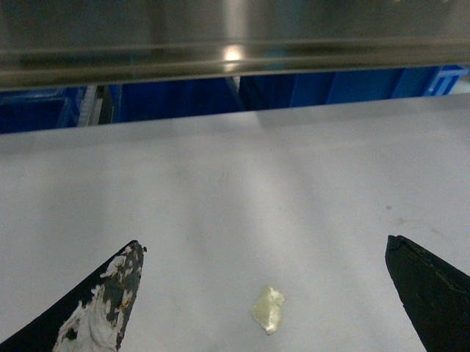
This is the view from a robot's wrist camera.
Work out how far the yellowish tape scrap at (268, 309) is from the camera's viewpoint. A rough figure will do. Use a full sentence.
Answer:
The depth at the yellowish tape scrap at (268, 309) is 24 cm.
